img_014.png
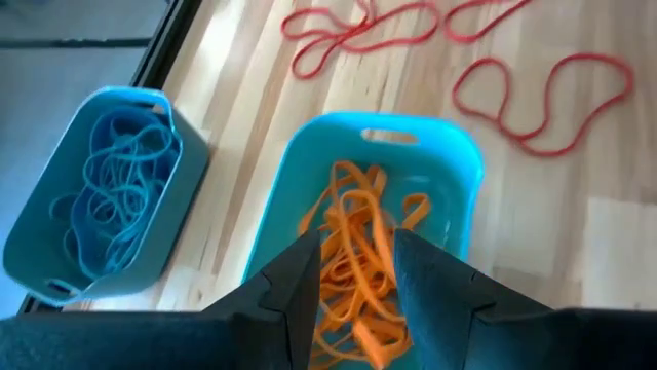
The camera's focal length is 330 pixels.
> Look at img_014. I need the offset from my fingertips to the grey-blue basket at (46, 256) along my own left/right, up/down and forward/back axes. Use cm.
22.4 cm to the left, 7.9 cm down, 11.8 cm forward.
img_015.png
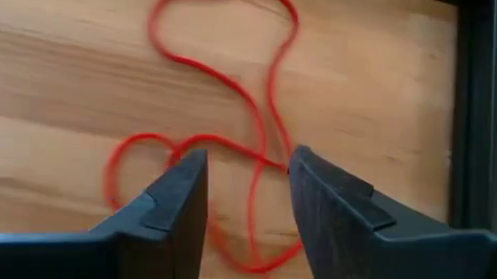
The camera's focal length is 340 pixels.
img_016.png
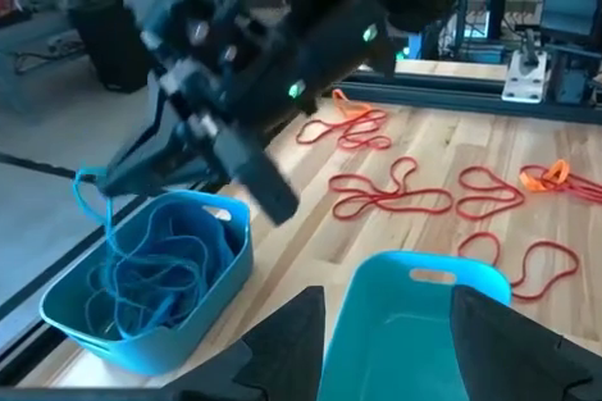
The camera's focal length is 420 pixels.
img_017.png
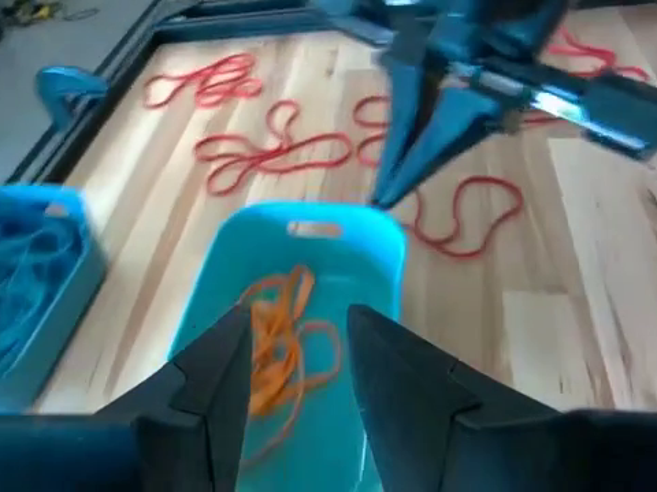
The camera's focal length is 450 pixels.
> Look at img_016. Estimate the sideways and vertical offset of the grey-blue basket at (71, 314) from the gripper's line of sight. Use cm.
22.0 cm to the left, 10.4 cm down.
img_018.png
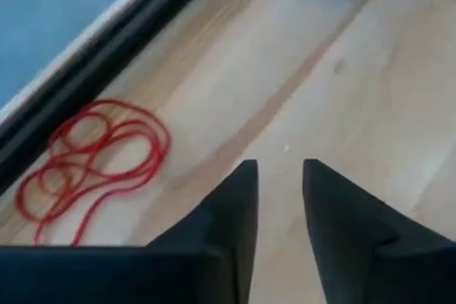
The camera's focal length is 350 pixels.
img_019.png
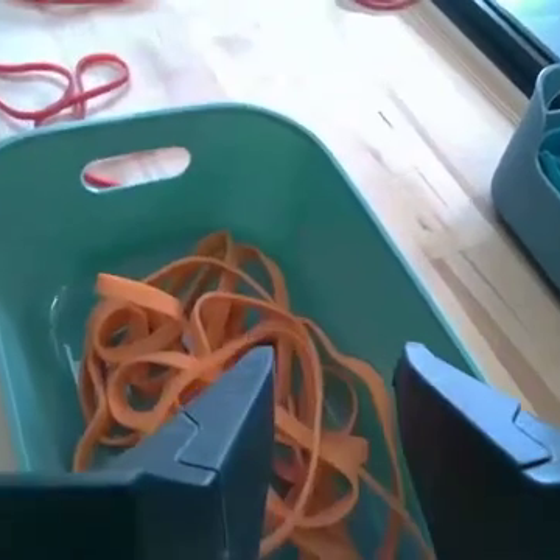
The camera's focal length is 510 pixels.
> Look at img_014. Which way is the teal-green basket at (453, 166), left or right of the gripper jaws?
Right.
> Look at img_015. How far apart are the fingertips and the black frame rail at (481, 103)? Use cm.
11.0 cm.
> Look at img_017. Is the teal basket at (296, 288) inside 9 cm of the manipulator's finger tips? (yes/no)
No.
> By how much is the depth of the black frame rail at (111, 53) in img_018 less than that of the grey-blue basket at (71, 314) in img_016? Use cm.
9.2 cm.
